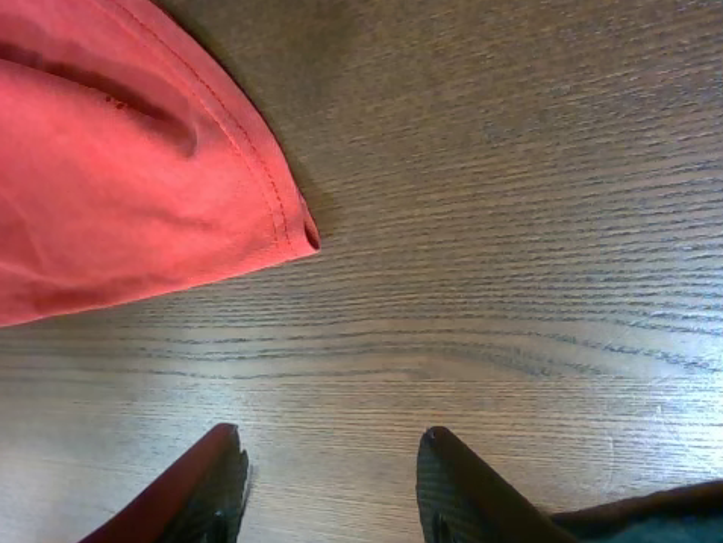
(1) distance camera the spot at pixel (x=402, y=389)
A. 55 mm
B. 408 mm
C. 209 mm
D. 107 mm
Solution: C
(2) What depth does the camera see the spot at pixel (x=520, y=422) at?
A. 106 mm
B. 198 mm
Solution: B
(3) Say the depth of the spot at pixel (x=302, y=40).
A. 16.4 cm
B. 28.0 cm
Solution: A
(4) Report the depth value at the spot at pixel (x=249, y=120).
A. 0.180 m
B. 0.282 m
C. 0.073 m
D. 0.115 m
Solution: A
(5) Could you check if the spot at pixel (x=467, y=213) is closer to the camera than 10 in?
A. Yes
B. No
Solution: A
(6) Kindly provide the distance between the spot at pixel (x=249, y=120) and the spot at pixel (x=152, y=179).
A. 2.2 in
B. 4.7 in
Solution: A
